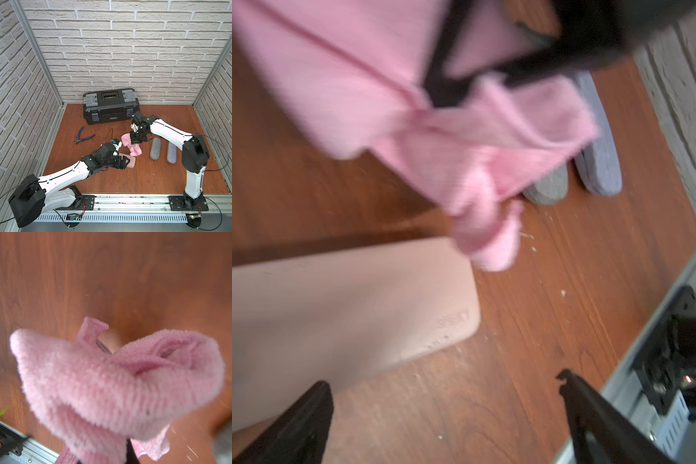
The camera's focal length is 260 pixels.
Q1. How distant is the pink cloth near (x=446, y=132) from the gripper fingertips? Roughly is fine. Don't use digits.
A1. nine centimetres

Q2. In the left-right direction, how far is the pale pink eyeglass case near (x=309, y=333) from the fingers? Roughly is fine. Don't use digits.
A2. eight centimetres left

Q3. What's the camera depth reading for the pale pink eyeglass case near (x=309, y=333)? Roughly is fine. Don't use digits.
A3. fourteen centimetres

